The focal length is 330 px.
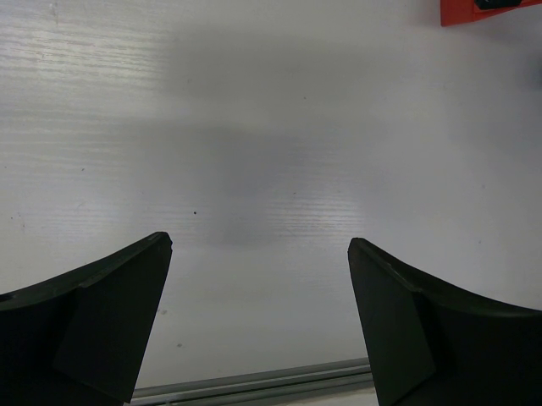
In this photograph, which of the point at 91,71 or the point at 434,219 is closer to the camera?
the point at 91,71

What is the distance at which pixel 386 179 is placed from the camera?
0.275 metres

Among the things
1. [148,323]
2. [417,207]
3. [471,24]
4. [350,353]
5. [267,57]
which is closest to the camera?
[148,323]

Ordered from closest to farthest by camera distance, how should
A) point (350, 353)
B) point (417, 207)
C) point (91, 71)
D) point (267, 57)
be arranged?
1. point (91, 71)
2. point (267, 57)
3. point (417, 207)
4. point (350, 353)

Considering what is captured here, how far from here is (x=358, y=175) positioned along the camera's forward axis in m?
0.267

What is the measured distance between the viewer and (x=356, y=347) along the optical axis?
341mm

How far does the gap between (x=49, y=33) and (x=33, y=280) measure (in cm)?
16.1

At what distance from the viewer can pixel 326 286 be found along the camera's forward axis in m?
0.301

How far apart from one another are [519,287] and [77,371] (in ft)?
1.458

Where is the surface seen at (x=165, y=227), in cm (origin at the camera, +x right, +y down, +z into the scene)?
(-7.7, 1.6, 24.2)

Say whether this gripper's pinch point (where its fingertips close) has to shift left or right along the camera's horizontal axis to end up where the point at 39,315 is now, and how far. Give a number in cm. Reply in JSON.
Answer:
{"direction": "left", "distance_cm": 4.1}

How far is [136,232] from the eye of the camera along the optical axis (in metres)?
0.237

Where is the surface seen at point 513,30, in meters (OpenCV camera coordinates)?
(0.188, -0.136, 0.255)

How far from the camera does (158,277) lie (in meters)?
0.137

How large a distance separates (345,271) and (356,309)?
4.9 centimetres

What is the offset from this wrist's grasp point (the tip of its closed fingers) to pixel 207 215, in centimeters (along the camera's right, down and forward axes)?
(-4.1, -1.0, 9.7)

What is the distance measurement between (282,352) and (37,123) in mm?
270

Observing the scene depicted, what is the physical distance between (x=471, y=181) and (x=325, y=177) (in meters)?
0.145

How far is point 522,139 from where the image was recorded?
297mm

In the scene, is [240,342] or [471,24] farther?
[240,342]

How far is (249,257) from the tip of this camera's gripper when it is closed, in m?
0.122

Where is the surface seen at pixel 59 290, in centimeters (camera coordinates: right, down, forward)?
(-5.2, 2.1, 8.1)

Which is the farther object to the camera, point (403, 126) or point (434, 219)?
point (434, 219)

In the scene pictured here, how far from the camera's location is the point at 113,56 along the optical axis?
0.638 ft

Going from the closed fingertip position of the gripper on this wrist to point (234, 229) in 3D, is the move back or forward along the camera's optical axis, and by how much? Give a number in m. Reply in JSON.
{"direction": "forward", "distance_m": 0.107}

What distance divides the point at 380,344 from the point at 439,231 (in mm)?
239

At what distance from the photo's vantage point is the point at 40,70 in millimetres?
188
